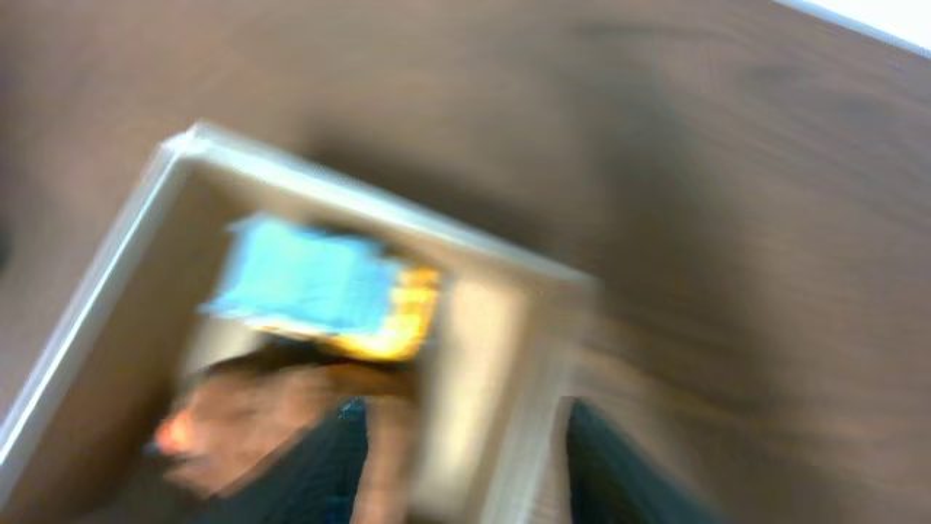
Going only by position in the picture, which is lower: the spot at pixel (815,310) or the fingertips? the fingertips
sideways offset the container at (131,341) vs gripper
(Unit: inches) left by 6.1 in
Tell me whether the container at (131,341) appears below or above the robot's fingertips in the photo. above
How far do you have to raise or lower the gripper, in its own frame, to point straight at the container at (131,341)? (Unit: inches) down by 2.2 in
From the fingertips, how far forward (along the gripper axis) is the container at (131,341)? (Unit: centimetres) ~11.1 cm
